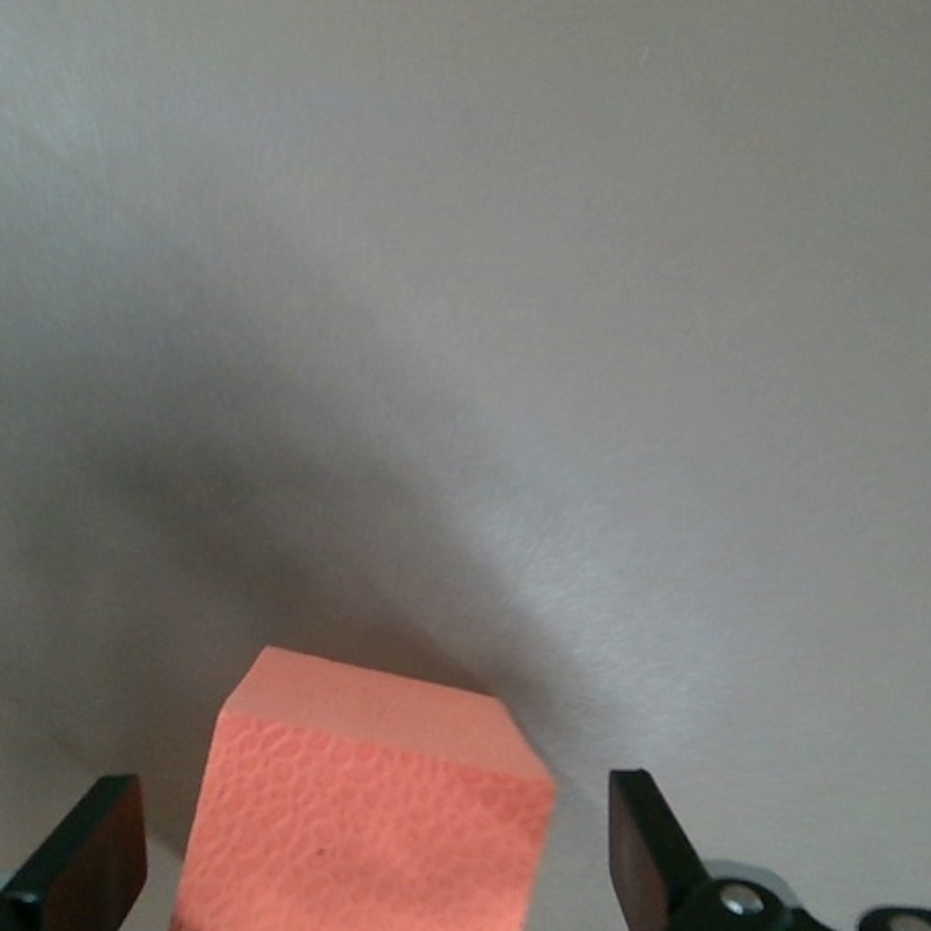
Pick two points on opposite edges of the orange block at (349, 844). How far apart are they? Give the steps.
Physical span ~ 5.9 cm
Edges: (198, 810), (533, 887)
Span in pixels = sqrt((533 - 198)**2 + (887 - 810)**2) = 344 px
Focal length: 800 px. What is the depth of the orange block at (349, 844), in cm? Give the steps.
Depth = focal length * physical span / span in pixels = 800 * 5.9 / 344 = 13.7 cm
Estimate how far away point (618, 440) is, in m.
0.20
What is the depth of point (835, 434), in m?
0.20
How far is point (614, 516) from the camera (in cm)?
20.0
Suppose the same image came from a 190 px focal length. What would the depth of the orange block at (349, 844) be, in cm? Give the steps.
Depth = focal length * physical span / span in pixels = 190 * 5.9 / 344 = 3.3 cm
